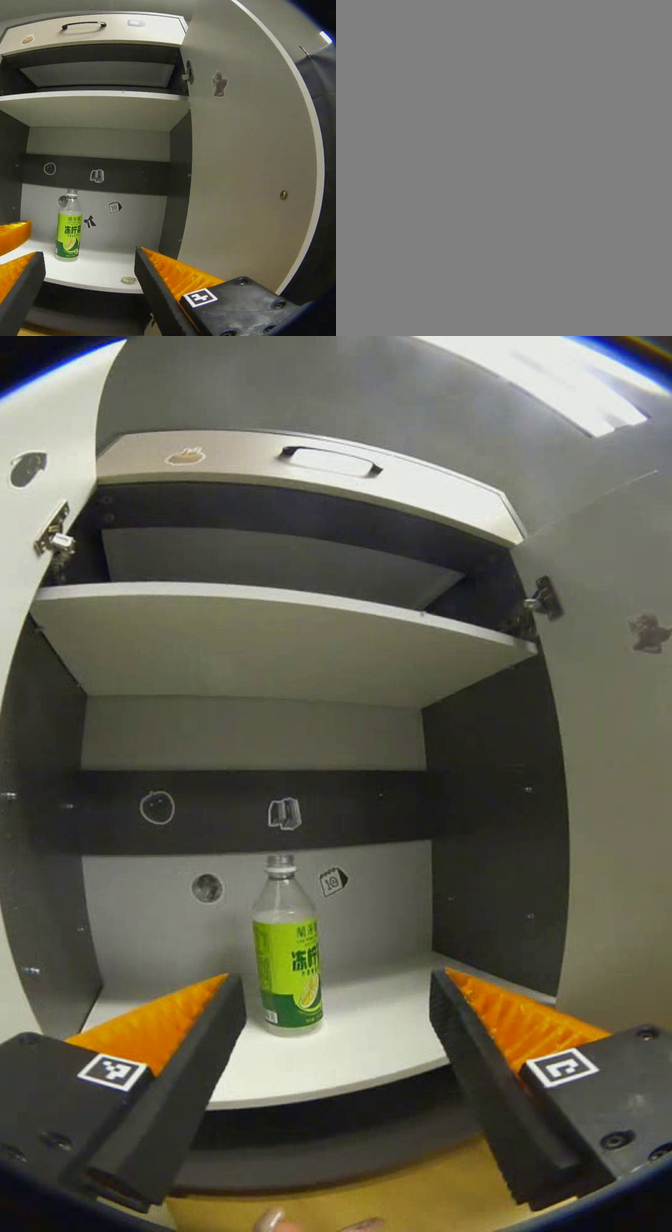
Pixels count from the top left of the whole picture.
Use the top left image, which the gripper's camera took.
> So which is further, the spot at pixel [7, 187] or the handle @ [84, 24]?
The spot at pixel [7, 187]
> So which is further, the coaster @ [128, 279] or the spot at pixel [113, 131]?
The spot at pixel [113, 131]
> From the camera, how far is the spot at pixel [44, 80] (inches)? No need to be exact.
19 in
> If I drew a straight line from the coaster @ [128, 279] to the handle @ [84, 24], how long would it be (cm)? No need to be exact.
70 cm
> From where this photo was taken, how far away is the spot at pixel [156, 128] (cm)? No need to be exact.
59 cm
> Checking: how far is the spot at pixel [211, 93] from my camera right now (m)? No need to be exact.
0.28 m
